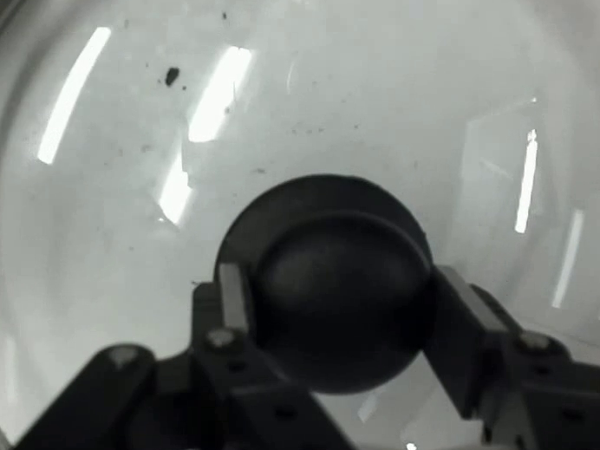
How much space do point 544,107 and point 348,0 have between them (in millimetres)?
80

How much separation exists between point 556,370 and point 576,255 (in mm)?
139

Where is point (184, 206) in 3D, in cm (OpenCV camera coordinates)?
(-4.4, -0.7, 23.6)

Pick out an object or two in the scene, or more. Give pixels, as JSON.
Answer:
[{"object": "glass lid", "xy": [316, 124]}]

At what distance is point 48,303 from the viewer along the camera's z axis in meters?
0.238

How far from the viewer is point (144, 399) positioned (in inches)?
4.20

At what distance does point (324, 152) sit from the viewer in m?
0.237

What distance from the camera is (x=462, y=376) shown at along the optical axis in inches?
5.76

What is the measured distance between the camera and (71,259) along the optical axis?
0.236m

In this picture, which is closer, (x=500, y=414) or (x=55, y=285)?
(x=500, y=414)

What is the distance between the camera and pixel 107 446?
0.093m

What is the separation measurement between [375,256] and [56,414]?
8.5cm

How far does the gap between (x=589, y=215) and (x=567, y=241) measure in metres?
0.012

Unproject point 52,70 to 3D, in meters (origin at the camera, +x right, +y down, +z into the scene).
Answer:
(-0.089, -0.056, 0.221)

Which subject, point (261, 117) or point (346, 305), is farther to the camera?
point (261, 117)

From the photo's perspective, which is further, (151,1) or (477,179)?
(477,179)

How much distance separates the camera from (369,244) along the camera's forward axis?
0.156m

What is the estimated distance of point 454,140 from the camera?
0.788 ft
